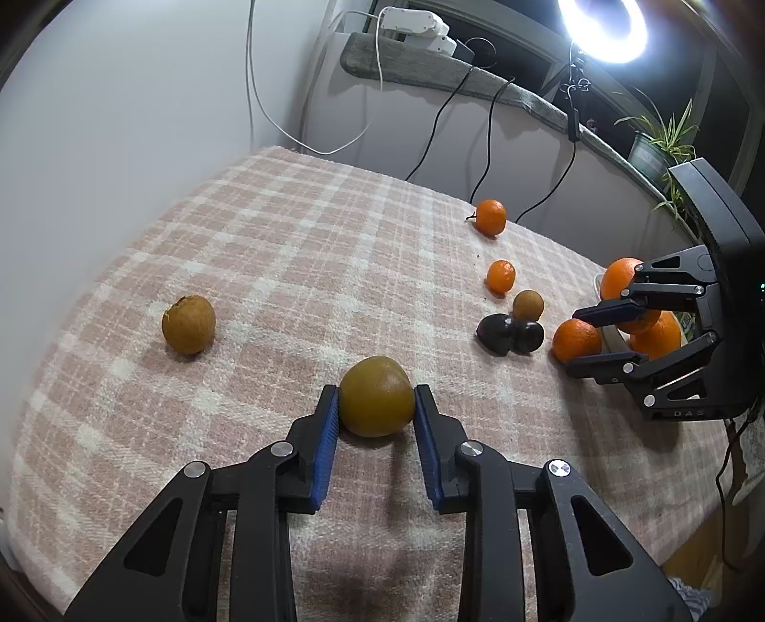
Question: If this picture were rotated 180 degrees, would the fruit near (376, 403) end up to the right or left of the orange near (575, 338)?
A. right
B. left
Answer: A. right

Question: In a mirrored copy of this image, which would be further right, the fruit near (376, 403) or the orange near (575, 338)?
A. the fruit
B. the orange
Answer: A. the fruit

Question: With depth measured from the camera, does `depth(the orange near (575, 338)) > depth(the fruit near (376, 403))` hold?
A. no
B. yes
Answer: B. yes

